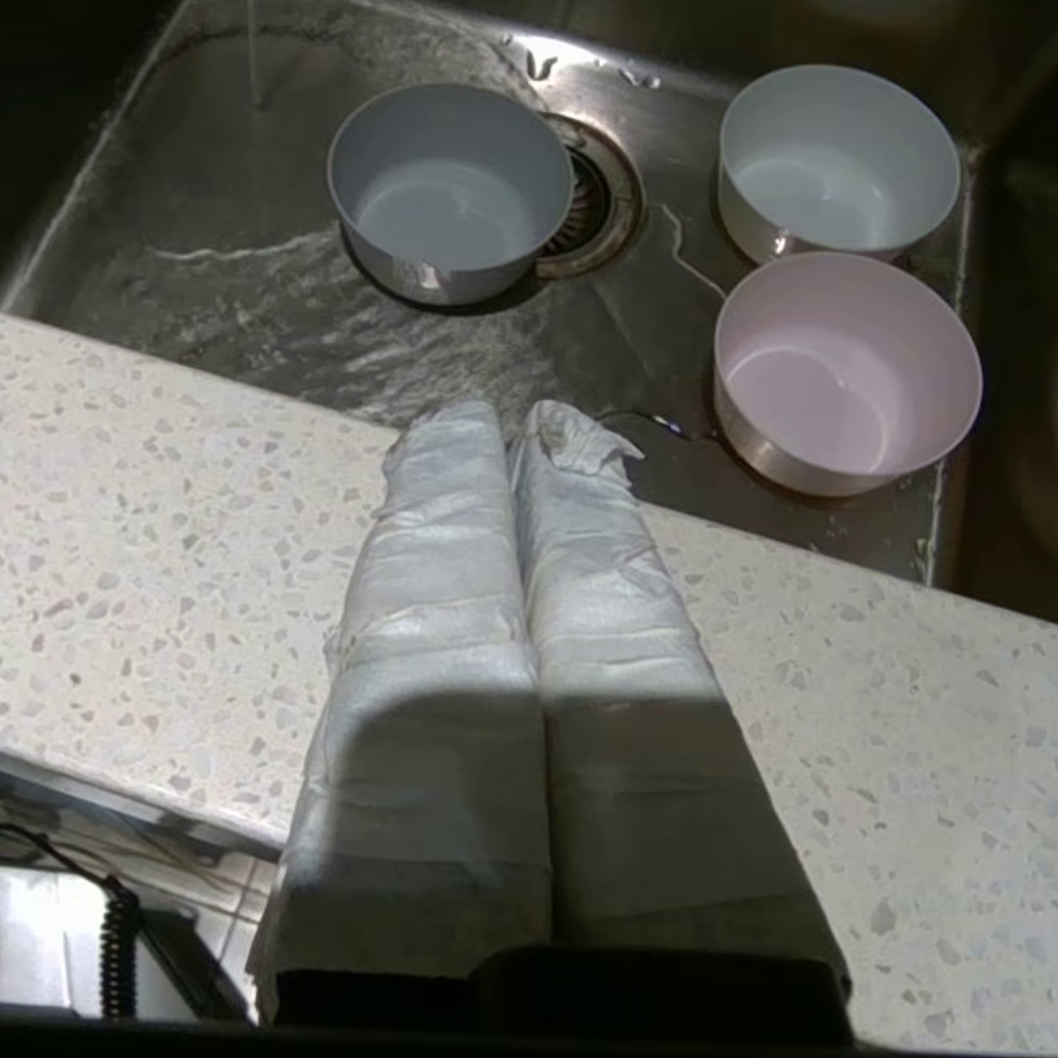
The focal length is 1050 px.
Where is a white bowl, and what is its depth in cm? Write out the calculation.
Location: (836, 159)
Opposite edges: (717, 165), (962, 159)
Size in pixels = √((962 − 717)² + (165 − 159)²) = 245 px
True size ≈ 12.2 cm
Distance from the camera = focal length × true size ÷ size in pixels = 1050 × 12.2 ÷ 245 = 52.3 cm
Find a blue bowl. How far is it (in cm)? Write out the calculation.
Location: (451, 190)
Opposite edges: (348, 117), (536, 255)
Size in pixels = √((536 − 348)² + (255 − 117)²) = 233 px
True size ≈ 11.9 cm
Distance from the camera = focal length × true size ÷ size in pixels = 1050 × 11.9 ÷ 233 = 53.6 cm
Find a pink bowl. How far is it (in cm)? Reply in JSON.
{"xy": [844, 366], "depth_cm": 50.8}
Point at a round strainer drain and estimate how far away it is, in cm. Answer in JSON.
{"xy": [597, 208], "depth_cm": 56.3}
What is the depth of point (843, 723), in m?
0.218
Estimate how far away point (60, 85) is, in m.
0.520
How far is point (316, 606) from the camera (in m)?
0.227
